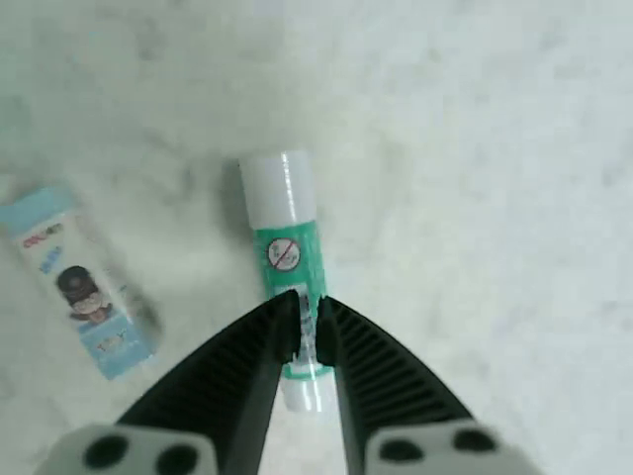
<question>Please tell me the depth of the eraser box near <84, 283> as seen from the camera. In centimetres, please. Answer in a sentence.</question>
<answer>The z-distance from the camera to the eraser box near <84, 283> is 14.7 centimetres.</answer>
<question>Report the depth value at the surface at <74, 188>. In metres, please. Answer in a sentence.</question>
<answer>Measured from the camera, the surface at <74, 188> is 0.149 metres away.</answer>
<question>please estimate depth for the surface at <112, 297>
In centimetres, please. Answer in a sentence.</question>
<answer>The surface at <112, 297> is at a depth of 15.0 centimetres.</answer>
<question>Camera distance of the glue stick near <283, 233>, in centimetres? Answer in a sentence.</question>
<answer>The camera sees the glue stick near <283, 233> at a depth of 14.2 centimetres.</answer>
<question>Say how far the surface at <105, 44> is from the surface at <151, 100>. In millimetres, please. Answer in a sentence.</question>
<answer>From the surface at <105, 44> to the surface at <151, 100> it is 21 millimetres.</answer>
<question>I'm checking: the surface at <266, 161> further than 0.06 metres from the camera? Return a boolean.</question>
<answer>True</answer>
